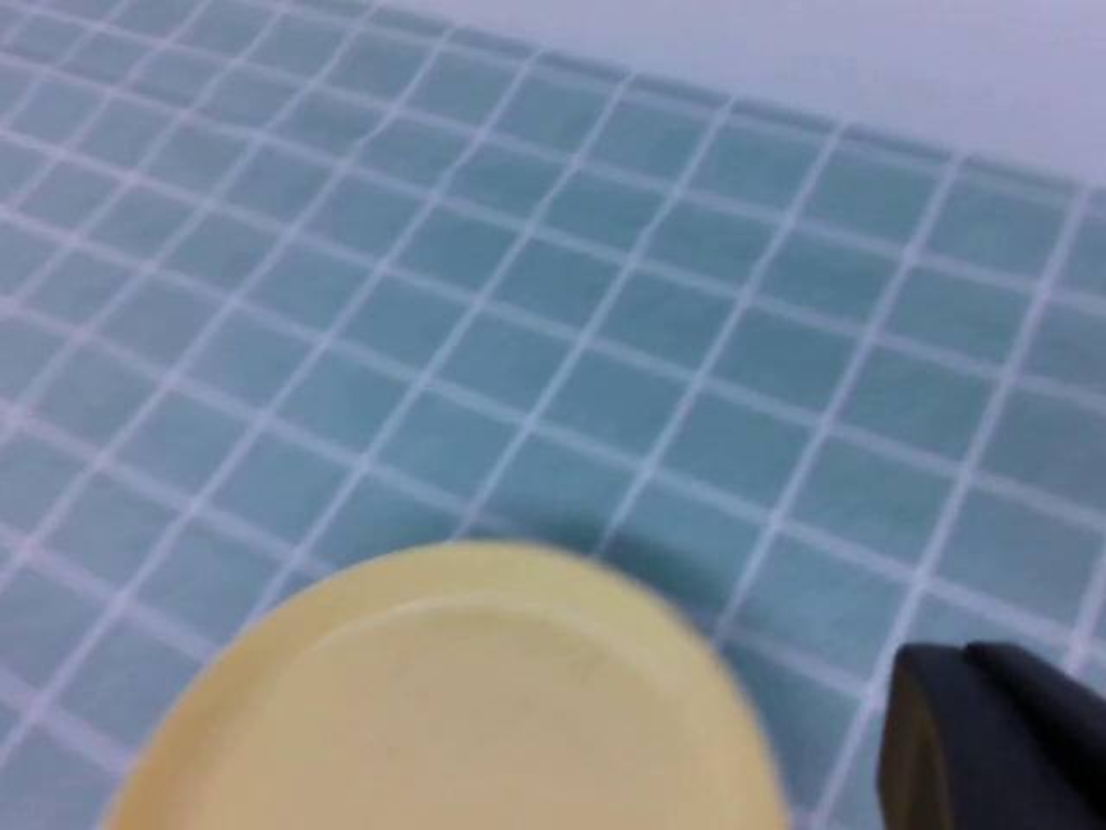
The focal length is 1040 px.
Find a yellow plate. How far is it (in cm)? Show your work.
Pixel: (474, 683)
Edge pixels: (192, 686), (731, 686)
Apparent size = 731 - 192 = 539 px
Physical size ≈ 16.4 cm
Distance = focal length * physical size / apparent size = 1040 * 16.4 / 539 = 31.6 cm
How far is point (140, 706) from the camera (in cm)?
33.8
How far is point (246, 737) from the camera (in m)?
0.320
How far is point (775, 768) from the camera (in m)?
0.285
